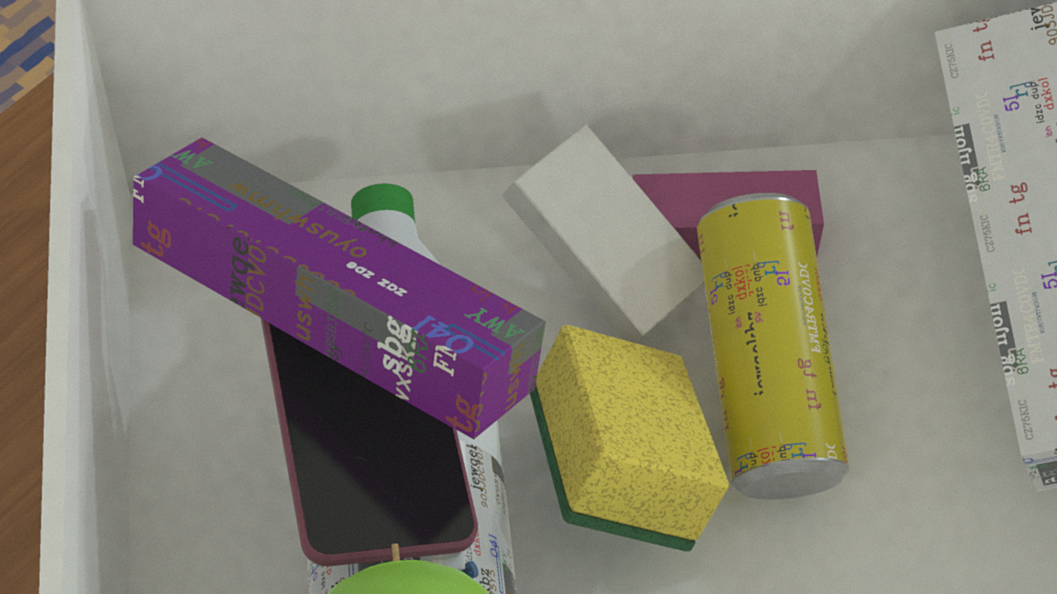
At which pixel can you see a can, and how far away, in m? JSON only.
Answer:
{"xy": [771, 347], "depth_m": 0.957}

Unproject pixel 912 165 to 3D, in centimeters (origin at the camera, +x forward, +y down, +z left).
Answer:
(109.9, -6.8, -19.8)

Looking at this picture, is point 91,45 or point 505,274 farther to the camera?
point 505,274

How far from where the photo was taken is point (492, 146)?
1080 millimetres

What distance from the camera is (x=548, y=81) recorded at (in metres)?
1.042

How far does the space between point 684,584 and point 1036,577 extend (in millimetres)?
160

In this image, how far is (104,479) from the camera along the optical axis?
90.8cm

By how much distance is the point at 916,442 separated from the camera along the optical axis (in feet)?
3.305

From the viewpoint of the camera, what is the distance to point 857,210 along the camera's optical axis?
3.551 ft

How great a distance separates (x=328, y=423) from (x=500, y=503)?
0.084 m

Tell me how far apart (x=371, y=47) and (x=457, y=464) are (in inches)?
8.87

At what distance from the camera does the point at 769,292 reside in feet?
3.168

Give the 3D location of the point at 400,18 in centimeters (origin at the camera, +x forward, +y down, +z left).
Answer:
(99.3, -12.9, 5.9)

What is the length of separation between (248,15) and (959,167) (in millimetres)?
374

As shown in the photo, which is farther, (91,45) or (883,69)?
(883,69)

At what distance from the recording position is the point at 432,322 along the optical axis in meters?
0.849

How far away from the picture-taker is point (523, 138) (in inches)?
42.41

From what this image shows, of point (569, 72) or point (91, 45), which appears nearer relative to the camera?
point (91, 45)
